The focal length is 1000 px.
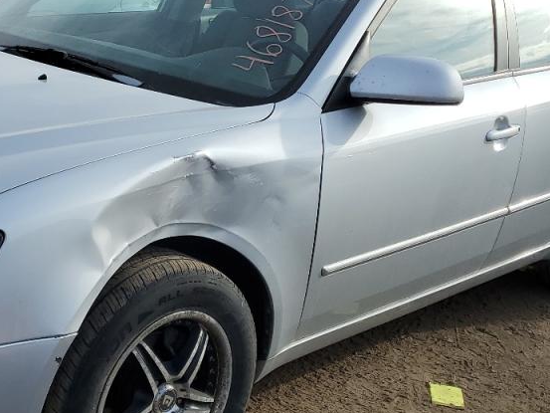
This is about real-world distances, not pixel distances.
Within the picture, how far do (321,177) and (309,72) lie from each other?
34cm

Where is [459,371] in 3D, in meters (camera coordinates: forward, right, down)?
(4.14, 0.72, 0.65)

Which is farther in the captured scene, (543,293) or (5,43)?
(543,293)

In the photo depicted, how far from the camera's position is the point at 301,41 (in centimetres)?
319

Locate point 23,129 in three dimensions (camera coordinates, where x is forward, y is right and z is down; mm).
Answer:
(2551, -652, -199)

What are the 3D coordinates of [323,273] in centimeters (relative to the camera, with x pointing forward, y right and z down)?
(313, 14, 20)

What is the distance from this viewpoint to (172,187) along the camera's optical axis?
2.56m

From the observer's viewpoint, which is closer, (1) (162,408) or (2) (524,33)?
(1) (162,408)

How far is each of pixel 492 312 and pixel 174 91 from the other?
93.7 inches

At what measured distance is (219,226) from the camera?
107 inches

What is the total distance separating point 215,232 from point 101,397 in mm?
537

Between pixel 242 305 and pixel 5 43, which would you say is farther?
pixel 5 43

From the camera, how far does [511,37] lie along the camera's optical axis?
3919 mm

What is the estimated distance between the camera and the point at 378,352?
416 cm

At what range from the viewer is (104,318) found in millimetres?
2413

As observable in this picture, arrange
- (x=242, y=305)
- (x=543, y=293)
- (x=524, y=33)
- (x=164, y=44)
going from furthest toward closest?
(x=543, y=293) > (x=524, y=33) > (x=164, y=44) > (x=242, y=305)

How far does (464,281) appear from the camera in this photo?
4.00 meters

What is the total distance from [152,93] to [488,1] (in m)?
1.51

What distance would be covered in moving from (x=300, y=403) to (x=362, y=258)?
69 cm

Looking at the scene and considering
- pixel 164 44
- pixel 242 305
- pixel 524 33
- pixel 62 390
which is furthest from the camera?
pixel 524 33

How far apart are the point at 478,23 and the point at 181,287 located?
5.82 ft

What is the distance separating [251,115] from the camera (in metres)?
2.87

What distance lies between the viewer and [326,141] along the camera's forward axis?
9.85 ft
